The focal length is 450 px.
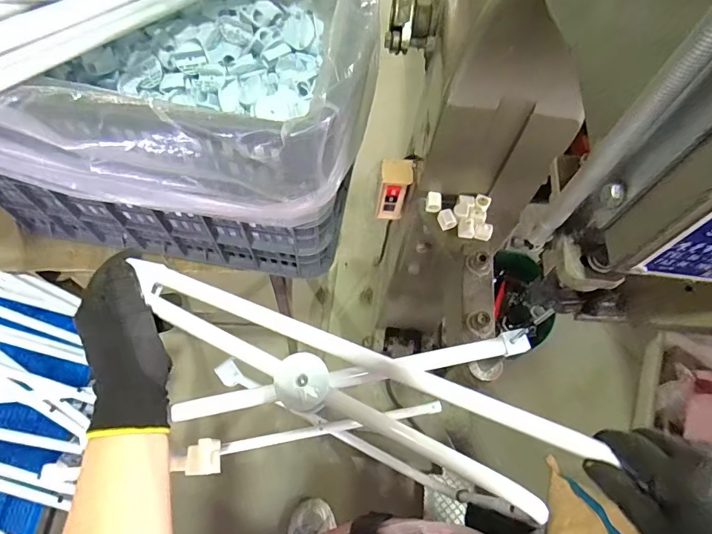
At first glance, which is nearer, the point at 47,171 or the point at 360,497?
the point at 47,171

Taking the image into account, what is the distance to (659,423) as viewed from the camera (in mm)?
1396

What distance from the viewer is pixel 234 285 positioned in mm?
1305

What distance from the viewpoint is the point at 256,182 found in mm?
559

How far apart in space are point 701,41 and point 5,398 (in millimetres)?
1032

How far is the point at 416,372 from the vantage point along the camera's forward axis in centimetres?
37.9

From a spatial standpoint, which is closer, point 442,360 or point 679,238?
point 679,238

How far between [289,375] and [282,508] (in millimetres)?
1107

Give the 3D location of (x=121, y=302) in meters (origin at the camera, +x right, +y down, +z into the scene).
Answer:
(-0.191, 0.029, 0.364)

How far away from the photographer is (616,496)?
1.111 feet

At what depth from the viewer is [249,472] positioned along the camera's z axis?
128.4 cm

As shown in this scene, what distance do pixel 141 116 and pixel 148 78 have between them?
245mm

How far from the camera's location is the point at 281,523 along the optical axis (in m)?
1.28

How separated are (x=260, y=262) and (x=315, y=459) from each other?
0.80 m

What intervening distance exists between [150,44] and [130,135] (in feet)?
0.81

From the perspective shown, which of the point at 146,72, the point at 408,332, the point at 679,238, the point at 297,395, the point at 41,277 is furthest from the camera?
the point at 408,332

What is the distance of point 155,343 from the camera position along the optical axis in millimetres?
370

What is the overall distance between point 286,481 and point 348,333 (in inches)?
18.47

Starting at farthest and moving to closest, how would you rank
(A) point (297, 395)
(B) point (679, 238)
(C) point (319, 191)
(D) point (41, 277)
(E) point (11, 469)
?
(D) point (41, 277), (E) point (11, 469), (C) point (319, 191), (A) point (297, 395), (B) point (679, 238)

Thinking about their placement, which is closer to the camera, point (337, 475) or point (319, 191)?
point (319, 191)

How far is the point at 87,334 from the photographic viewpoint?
14.35 inches

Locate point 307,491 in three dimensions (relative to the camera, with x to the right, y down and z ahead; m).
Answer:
(-0.144, 0.663, 1.323)

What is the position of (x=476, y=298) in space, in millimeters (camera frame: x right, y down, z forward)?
(149, 39, 553)
